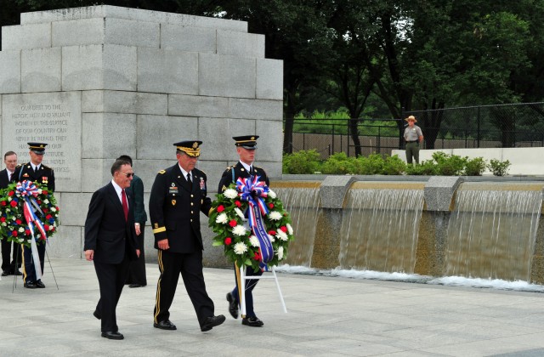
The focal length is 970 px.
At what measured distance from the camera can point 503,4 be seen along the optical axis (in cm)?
4909

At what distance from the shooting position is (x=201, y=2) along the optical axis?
38562mm

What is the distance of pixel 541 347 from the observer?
9.74 metres

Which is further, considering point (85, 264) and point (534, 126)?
point (534, 126)

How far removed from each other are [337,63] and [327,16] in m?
6.39

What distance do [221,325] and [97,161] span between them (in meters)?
8.01

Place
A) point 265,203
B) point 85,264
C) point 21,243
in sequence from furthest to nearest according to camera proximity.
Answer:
point 85,264
point 21,243
point 265,203

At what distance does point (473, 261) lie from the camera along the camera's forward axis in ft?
55.6

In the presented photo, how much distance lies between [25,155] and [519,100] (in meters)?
32.4

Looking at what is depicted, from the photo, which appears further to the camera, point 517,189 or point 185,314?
point 517,189

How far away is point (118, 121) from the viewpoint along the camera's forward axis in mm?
18531

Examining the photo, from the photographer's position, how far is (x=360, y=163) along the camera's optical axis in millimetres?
25016

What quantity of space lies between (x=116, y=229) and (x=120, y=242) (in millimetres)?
154

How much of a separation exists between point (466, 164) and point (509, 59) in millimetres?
23825

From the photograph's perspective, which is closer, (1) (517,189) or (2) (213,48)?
(1) (517,189)

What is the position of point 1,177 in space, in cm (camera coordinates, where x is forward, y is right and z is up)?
(1605, -448, 2)

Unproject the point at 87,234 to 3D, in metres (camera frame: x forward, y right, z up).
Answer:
(10.51, -2.00, -0.60)

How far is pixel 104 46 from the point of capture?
18.3m

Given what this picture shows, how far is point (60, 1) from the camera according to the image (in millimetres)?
36688

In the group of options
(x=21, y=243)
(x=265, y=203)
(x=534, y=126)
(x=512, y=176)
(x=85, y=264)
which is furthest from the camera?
(x=534, y=126)

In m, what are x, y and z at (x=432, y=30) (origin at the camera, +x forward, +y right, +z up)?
(47.03, 7.77, 7.19)

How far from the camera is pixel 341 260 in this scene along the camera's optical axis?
741 inches

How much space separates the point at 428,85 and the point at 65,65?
29385mm
